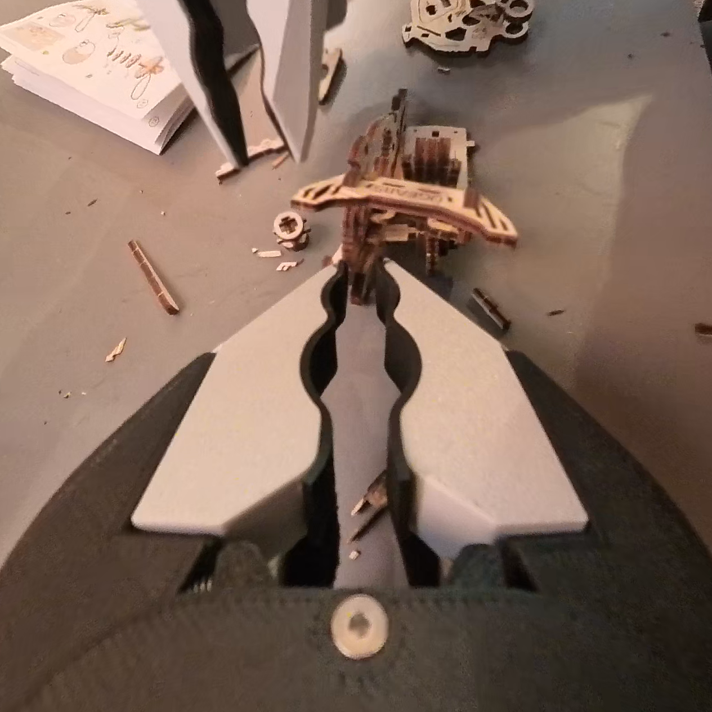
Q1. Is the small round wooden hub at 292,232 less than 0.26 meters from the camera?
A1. Yes.

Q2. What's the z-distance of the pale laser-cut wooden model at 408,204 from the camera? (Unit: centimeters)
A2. I'd estimate 12.0 centimeters.

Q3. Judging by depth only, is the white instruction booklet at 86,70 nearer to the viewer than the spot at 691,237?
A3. No.

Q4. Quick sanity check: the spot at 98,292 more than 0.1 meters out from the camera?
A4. Yes.

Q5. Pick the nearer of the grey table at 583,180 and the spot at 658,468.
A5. Closer: the spot at 658,468

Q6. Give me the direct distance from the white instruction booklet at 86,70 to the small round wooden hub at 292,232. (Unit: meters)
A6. ~0.183 meters

